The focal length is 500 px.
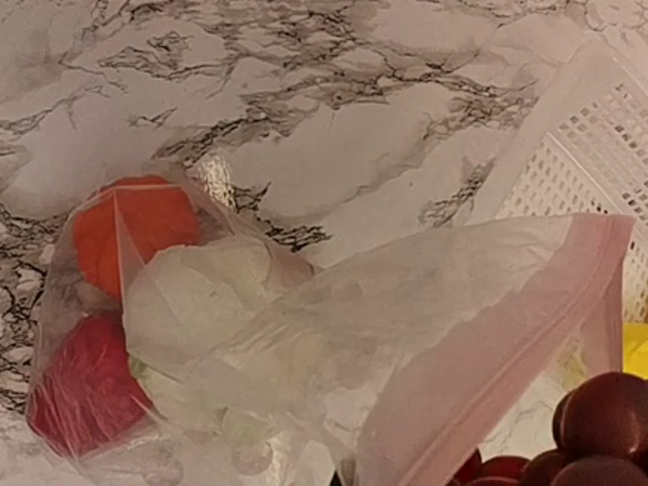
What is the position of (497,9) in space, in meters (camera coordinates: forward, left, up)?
(0.437, -0.169, 0.231)

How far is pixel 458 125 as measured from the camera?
0.404m

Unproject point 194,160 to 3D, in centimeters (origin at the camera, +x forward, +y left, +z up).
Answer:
(34.7, 9.3, 5.8)

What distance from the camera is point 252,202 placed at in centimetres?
35.3

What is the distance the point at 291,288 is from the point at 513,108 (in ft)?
0.938

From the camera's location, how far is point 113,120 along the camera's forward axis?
13.27 inches

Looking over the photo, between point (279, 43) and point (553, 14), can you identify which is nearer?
point (279, 43)

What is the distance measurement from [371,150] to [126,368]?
23.8 cm

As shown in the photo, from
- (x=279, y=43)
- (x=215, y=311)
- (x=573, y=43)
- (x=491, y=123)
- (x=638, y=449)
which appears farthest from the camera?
(x=573, y=43)

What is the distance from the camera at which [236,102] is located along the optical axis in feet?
1.185

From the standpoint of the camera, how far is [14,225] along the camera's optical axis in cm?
31.0

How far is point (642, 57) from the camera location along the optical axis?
48.9 cm

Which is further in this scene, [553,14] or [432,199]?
[553,14]

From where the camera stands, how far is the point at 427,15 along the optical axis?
415 mm

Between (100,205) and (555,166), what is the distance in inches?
14.73

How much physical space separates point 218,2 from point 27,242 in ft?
0.777

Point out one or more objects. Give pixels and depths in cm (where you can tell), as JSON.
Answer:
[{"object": "pale pink zipper", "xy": [485, 365]}, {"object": "orange fruit", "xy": [132, 231], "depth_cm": 26.8}, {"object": "white cauliflower", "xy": [211, 314], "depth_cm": 24.6}]

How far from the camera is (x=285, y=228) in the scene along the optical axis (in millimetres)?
357
